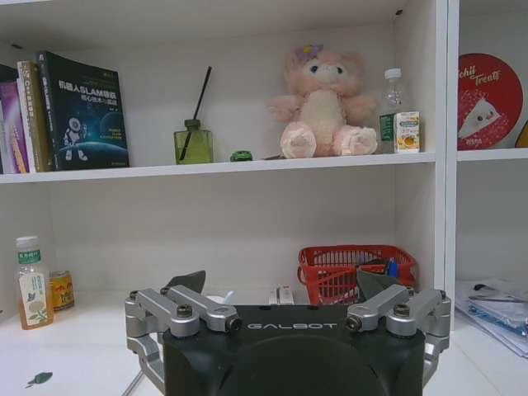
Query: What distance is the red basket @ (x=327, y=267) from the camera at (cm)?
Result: Roughly 67.8 cm.
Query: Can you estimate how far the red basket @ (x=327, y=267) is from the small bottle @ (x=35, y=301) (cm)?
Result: Roughly 64.8 cm.
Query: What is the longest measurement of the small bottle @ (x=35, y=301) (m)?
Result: Roughly 0.209 m.
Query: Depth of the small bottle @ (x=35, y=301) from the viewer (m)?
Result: Roughly 0.718 m.
